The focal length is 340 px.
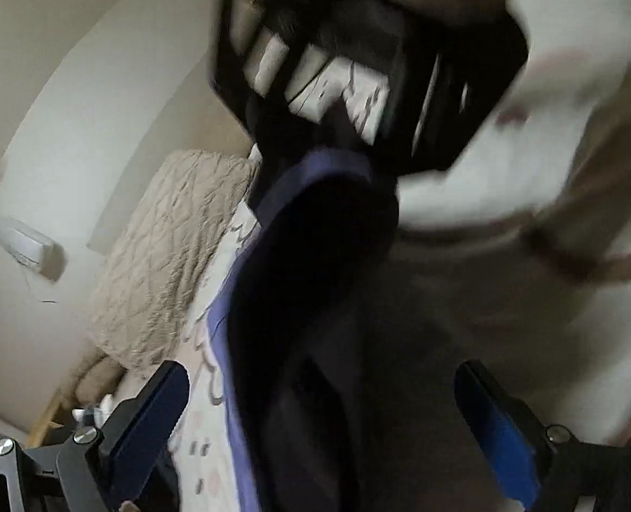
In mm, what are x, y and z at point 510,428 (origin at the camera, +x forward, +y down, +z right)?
(68, 44, 50)

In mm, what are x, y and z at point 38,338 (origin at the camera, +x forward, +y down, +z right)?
(960, 310, -1098)

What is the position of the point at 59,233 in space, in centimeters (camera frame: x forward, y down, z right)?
(101.7, -9.8, -98.8)

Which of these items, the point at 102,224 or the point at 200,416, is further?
the point at 102,224

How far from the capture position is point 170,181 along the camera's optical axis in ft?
3.031

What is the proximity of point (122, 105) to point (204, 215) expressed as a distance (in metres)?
0.772

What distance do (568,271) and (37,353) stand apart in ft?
5.001

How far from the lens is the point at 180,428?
0.474m

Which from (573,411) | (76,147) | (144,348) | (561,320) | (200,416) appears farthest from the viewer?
(76,147)

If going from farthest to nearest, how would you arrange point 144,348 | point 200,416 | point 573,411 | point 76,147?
1. point 76,147
2. point 144,348
3. point 200,416
4. point 573,411

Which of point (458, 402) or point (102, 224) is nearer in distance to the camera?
point (458, 402)

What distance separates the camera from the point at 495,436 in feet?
0.244

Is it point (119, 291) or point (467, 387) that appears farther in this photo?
point (119, 291)

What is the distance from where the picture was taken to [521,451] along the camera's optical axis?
0.060 meters

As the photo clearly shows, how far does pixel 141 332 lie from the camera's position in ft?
2.555

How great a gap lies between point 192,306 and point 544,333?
776 mm

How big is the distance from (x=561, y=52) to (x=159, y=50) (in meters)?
1.550

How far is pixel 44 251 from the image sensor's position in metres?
0.910

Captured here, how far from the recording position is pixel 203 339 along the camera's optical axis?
22.50 inches

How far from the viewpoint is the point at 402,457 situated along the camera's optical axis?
13.5 cm

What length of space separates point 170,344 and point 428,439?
0.791 metres

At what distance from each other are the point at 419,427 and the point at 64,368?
1.414 metres

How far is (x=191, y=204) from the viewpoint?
2.829ft
